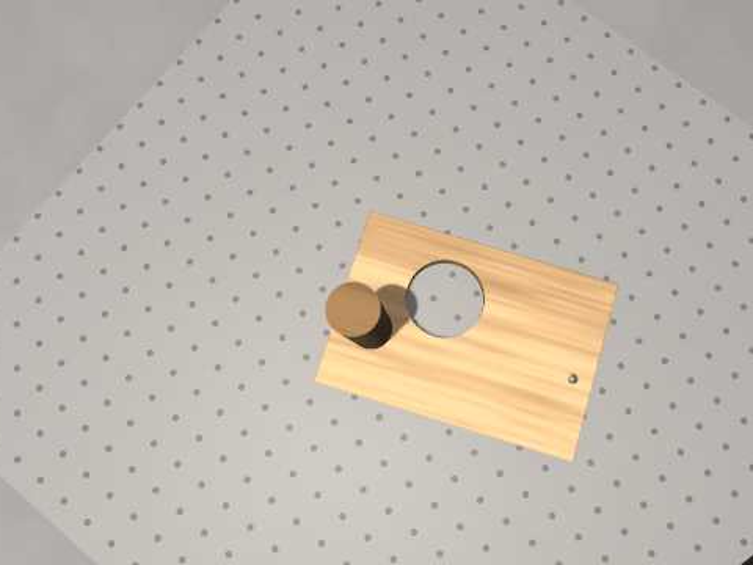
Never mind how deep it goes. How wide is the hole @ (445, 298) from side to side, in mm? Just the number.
36
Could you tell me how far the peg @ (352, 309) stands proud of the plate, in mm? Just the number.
69
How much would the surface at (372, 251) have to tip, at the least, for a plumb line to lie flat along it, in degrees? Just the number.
90
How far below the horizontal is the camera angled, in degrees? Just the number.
79
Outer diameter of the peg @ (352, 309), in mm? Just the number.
19
